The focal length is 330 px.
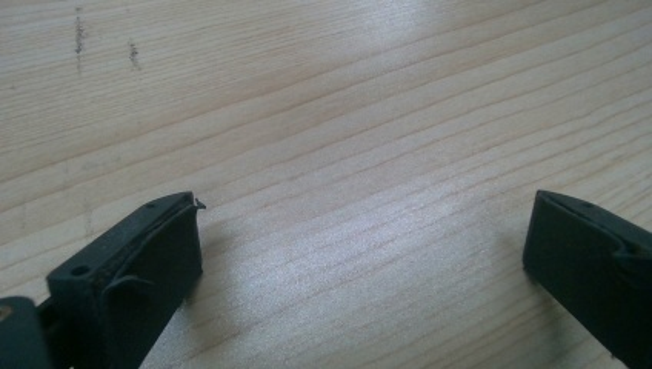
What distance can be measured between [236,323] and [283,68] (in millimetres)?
94

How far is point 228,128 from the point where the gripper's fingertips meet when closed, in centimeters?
5.3

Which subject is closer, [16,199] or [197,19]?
[16,199]

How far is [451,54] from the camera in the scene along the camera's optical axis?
13.7 cm

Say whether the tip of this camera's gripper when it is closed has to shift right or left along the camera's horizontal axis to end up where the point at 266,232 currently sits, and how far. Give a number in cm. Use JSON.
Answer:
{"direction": "left", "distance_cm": 2.8}

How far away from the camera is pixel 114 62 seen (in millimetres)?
133

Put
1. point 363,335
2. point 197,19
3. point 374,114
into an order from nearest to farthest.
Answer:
point 363,335 → point 374,114 → point 197,19

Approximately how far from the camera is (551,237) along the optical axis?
0.078m

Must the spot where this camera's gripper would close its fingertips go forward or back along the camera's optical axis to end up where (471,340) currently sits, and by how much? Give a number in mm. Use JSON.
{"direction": "back", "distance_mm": 23}

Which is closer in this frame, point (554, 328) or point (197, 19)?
point (554, 328)

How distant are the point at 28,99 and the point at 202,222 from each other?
0.288ft

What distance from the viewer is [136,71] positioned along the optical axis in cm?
13.1

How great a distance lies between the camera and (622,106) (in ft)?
0.415

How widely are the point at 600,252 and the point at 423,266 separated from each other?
4.4cm

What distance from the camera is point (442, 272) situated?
0.099 metres

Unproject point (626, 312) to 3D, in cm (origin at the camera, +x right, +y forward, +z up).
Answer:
(5.6, 6.2, -2.4)

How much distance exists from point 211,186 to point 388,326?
0.070m

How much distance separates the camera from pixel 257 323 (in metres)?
0.093

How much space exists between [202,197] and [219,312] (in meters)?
0.037

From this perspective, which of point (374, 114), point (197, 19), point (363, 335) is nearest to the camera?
point (363, 335)

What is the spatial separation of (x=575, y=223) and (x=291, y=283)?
2.83 inches

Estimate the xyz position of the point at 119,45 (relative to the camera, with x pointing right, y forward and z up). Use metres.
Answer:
(-0.086, 0.137, 0.058)

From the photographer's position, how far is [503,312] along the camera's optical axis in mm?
94

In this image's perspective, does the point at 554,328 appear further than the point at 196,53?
No

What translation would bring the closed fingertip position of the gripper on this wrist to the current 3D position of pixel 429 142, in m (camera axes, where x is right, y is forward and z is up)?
(0.027, 0.005, 0.023)

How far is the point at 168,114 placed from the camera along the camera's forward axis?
0.122 m

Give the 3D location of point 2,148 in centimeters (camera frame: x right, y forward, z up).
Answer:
(-11.4, 11.6, 1.3)
